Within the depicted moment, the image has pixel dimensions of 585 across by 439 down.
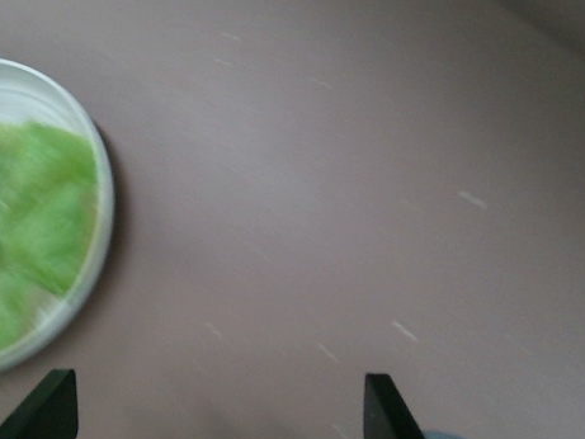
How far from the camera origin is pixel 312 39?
31.8 centimetres

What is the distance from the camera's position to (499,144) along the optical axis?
303 mm

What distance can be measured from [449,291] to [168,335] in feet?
0.557

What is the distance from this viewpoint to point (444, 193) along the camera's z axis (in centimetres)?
30.0

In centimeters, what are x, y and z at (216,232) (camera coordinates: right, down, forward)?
(-4.8, 0.8, 30.4)

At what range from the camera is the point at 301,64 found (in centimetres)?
31.6

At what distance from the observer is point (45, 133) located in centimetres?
29.1

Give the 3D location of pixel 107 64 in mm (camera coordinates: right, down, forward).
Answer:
(-126, -106, 322)

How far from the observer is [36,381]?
0.300 meters

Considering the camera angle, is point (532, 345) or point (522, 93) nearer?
point (532, 345)

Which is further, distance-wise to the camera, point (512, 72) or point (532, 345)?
point (512, 72)

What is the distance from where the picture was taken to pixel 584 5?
0.313 metres

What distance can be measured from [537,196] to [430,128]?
7.3 cm

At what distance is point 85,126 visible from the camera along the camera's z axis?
296mm

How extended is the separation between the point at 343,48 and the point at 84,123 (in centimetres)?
17.1

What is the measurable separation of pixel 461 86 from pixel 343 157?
0.280 feet
